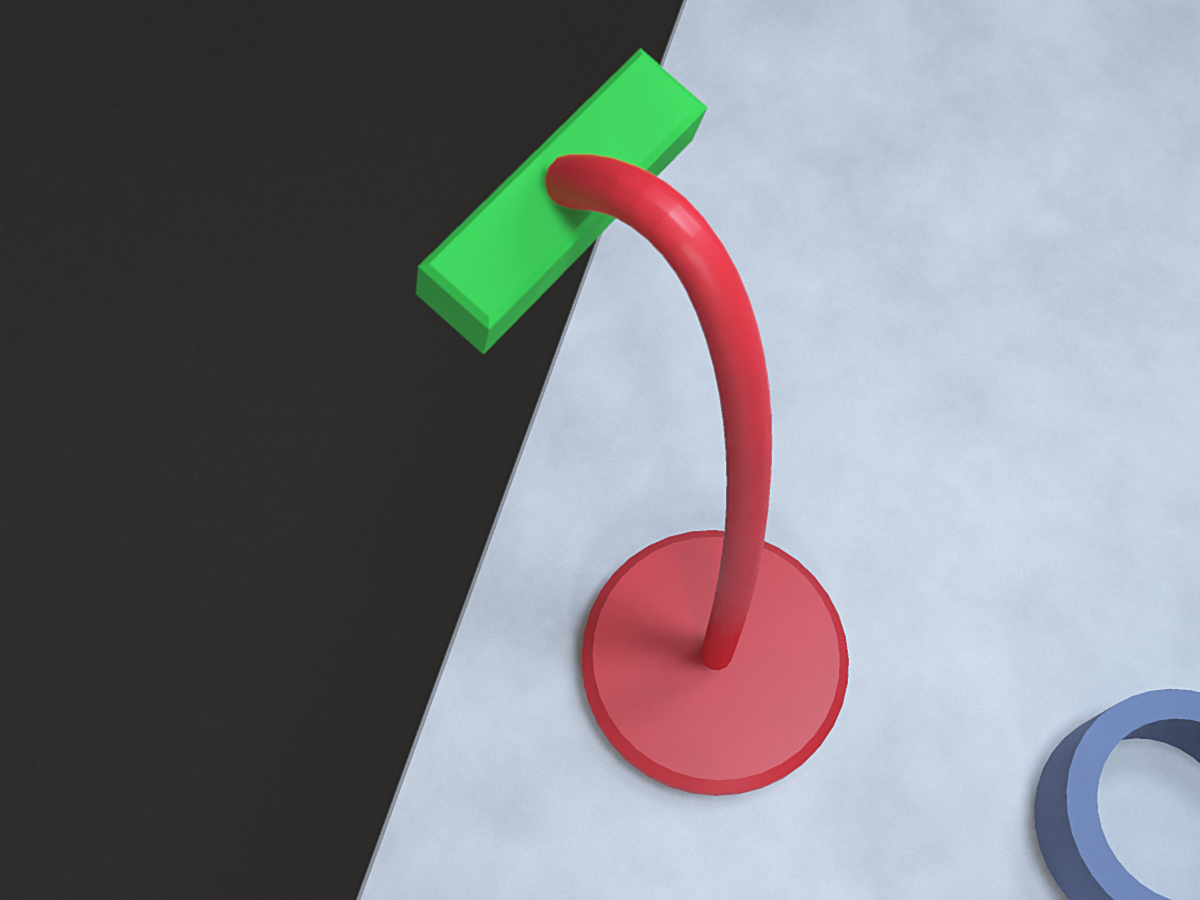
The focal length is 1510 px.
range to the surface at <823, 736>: 26.4 inches
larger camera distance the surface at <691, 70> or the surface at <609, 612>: The surface at <691, 70>
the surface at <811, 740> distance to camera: 26.2 inches
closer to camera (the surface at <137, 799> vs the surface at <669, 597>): The surface at <669, 597>
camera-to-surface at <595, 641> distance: 26.8 inches
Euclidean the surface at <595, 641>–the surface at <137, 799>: 39.1 inches
